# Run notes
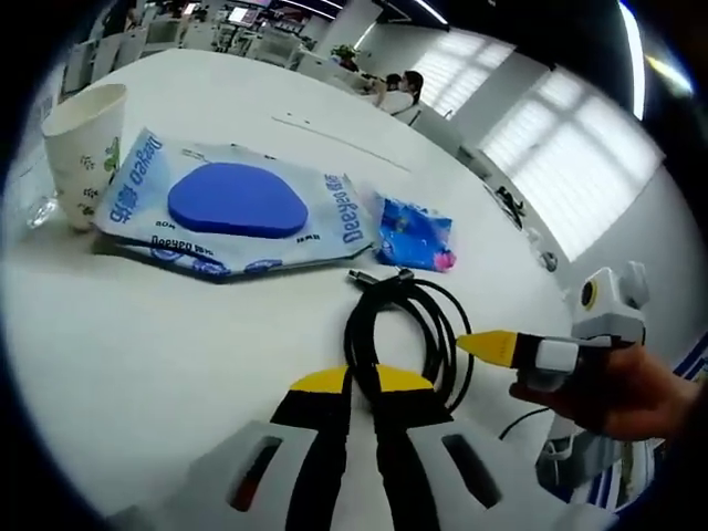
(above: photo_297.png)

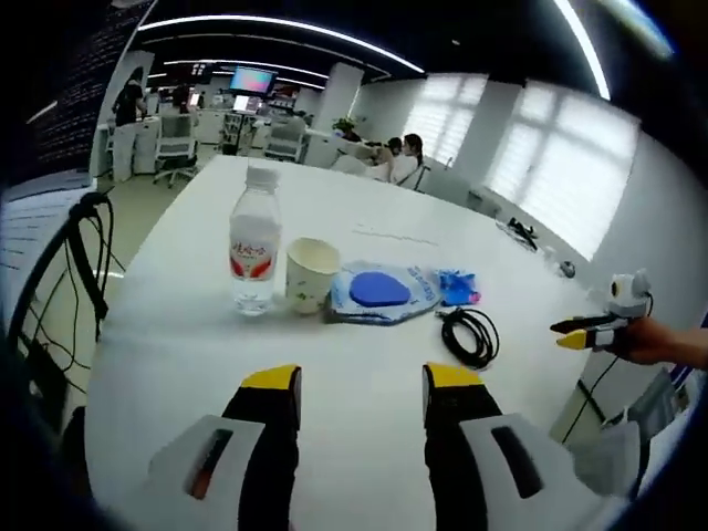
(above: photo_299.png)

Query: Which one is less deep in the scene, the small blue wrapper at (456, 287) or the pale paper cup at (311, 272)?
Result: the pale paper cup
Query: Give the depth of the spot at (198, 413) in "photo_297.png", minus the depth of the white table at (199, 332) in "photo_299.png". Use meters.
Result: -0.141 m
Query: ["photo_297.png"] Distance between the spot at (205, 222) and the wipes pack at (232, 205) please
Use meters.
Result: 0.025 m
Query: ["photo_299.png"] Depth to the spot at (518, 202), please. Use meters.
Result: 2.281 m
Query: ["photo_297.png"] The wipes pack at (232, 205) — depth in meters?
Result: 0.142 m
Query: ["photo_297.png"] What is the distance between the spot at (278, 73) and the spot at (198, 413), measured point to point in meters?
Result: 0.790 m
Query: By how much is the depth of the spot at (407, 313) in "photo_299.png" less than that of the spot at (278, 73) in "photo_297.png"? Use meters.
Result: 0.140 m
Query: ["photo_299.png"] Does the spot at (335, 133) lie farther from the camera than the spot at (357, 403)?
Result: yes
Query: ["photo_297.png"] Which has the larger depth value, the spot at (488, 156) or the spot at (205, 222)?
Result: the spot at (488, 156)
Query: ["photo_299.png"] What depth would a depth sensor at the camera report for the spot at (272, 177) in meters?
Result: 0.197 m
